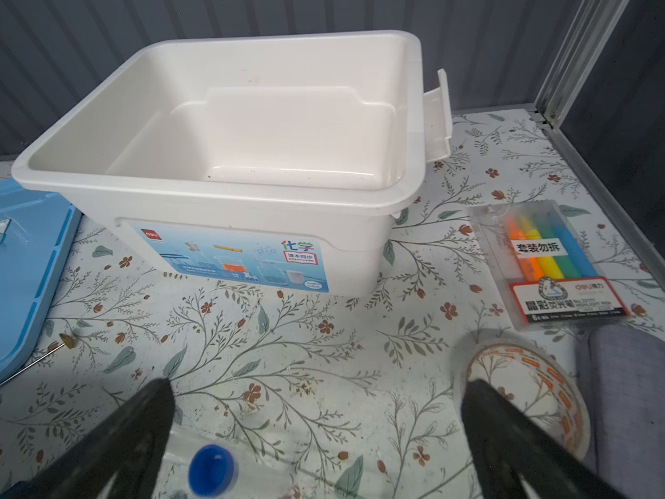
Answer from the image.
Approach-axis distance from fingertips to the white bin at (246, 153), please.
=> Looks like 38.7 cm.
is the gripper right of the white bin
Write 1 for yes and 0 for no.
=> 1
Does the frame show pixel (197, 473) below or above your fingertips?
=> Pixel (197, 473) appears below the fingertips in the frame.
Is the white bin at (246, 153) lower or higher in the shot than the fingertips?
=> In the shot, the white bin at (246, 153) appears higher than the fingertips.
